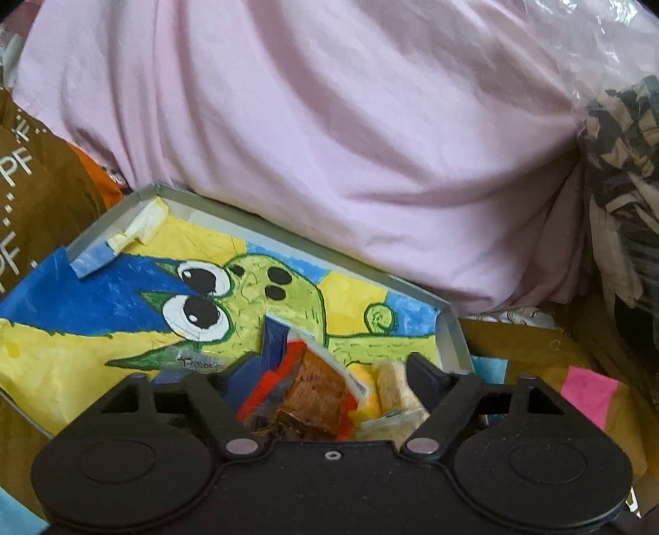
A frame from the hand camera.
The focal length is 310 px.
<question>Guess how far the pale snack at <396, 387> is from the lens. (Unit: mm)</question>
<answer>218 mm, roughly.</answer>
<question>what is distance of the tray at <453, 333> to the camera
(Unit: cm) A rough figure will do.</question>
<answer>I'd estimate 30 cm.</answer>
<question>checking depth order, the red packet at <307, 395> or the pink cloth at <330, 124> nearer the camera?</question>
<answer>It looks like the red packet is nearer.</answer>
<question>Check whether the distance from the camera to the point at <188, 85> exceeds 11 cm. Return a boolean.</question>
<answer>true</answer>
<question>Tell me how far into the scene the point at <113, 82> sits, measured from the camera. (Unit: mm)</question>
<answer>I'd say 194 mm.</answer>
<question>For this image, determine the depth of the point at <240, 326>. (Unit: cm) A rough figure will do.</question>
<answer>Somewhere near 23 cm.</answer>
